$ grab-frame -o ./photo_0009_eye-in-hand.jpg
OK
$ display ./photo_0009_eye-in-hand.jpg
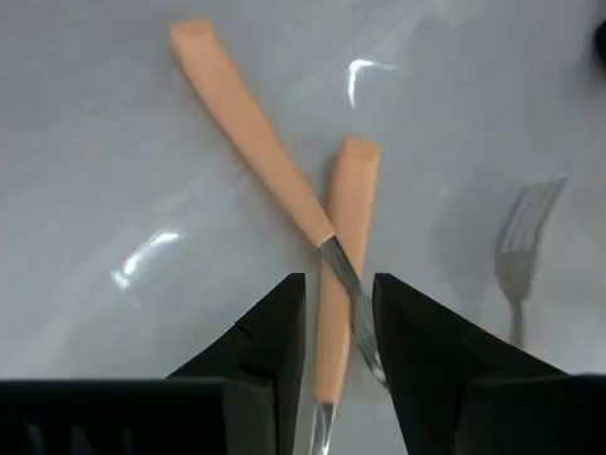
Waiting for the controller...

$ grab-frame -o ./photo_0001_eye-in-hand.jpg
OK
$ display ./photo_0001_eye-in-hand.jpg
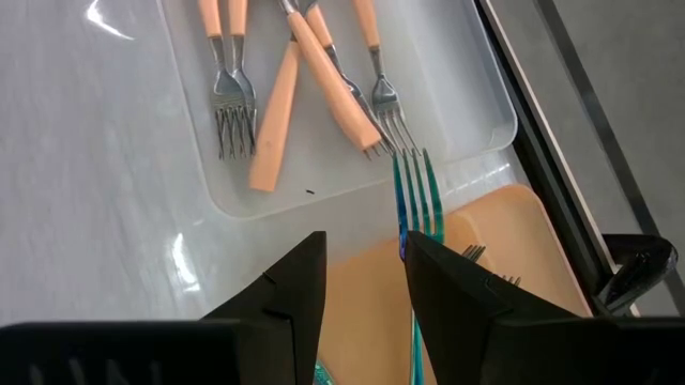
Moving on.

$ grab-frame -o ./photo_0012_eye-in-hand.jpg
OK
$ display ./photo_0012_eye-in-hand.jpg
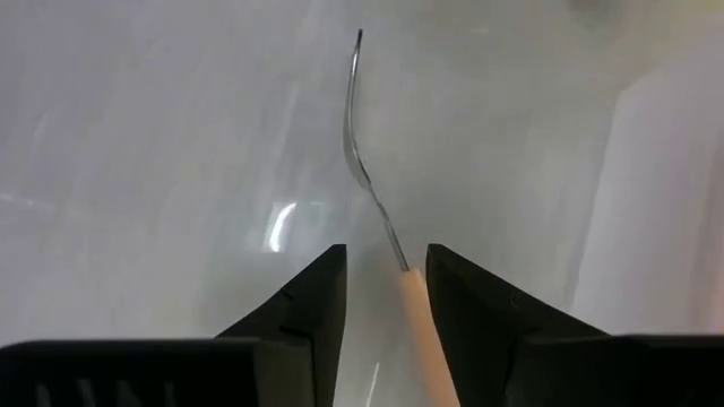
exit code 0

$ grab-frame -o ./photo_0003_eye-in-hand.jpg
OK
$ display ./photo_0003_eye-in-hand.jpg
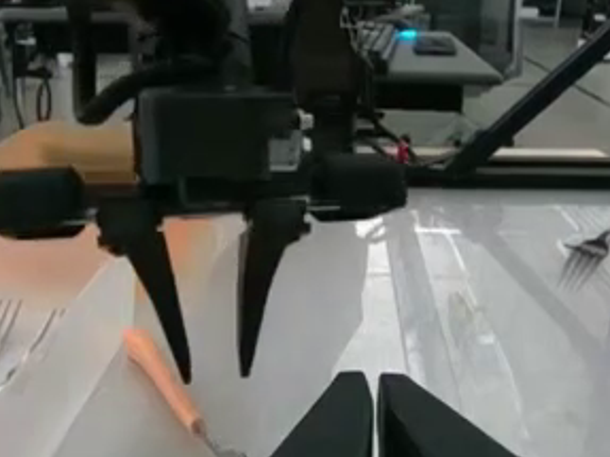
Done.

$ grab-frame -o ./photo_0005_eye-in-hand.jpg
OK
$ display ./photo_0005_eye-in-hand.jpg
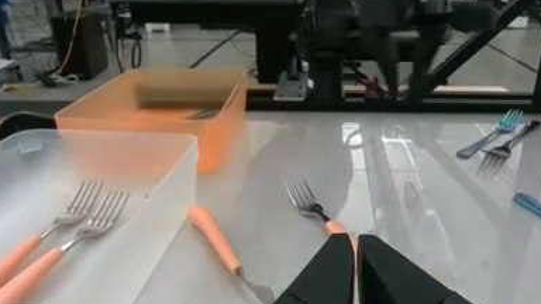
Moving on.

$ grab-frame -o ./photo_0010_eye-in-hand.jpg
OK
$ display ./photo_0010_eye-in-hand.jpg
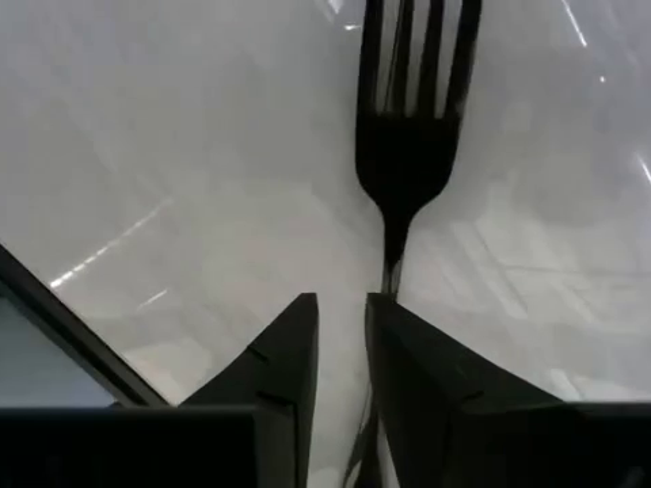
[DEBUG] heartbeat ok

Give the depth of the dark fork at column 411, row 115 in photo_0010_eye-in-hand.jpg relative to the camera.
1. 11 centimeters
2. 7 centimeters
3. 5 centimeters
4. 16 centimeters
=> 1
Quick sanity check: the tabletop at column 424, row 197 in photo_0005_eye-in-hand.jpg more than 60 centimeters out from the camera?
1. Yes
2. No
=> 2
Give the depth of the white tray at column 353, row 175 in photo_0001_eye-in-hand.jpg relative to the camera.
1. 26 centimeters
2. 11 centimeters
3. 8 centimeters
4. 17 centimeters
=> 1
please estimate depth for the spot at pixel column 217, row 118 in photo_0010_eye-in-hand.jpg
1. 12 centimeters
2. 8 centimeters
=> 1
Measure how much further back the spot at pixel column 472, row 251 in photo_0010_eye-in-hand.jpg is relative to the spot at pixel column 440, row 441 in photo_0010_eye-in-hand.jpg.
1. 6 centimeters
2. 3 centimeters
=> 1
